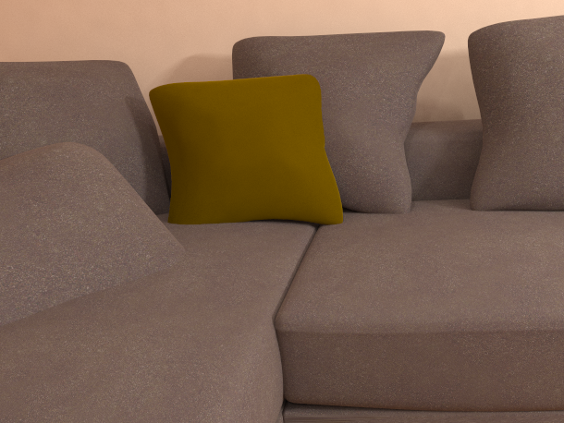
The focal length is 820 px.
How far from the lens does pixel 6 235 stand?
2.00 m

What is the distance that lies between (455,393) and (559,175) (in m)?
0.85

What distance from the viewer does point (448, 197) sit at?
2.74m

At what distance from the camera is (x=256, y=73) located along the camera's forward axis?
9.25 feet

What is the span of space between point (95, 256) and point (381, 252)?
28.9 inches

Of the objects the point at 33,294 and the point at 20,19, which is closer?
the point at 33,294

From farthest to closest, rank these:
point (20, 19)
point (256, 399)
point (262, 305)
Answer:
point (20, 19) > point (262, 305) > point (256, 399)

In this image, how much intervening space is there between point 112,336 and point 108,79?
1292 mm

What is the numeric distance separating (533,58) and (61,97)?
57.6 inches

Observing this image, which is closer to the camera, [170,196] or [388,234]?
[388,234]

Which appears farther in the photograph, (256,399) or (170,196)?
(170,196)

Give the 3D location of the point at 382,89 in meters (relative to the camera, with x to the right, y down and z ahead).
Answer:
(0.32, -0.39, 2.64)

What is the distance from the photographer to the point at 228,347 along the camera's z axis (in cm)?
174

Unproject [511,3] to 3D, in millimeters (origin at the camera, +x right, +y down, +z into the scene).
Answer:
(836, -760, 2953)

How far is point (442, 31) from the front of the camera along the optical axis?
303 cm

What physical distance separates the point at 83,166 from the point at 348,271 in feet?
2.51

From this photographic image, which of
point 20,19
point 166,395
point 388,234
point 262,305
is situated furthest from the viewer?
point 20,19

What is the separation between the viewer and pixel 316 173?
255 cm

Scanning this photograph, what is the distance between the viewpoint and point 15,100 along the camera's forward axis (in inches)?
101

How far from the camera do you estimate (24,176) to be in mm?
2163

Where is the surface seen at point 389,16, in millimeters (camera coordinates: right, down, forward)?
(401, -727, 3049)

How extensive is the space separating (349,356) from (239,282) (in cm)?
37

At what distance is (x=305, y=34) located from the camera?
10.3ft
